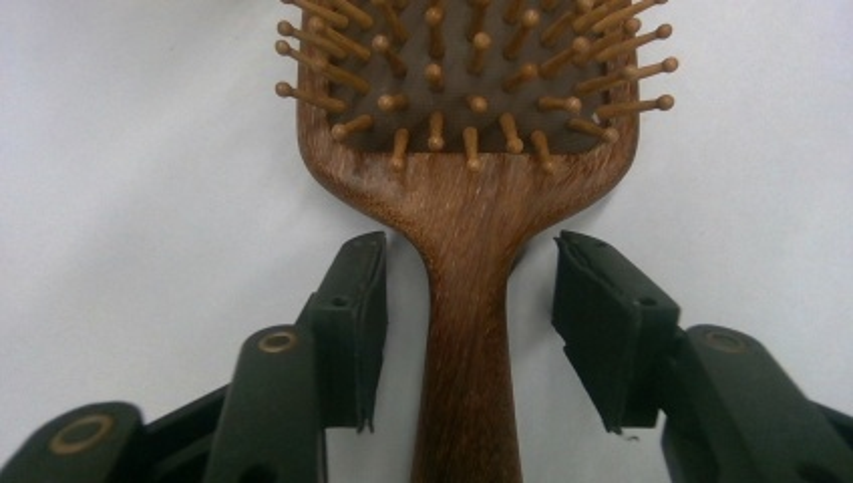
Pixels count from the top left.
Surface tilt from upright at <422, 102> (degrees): 70
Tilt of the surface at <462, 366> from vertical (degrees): 85
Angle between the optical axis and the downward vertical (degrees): 10
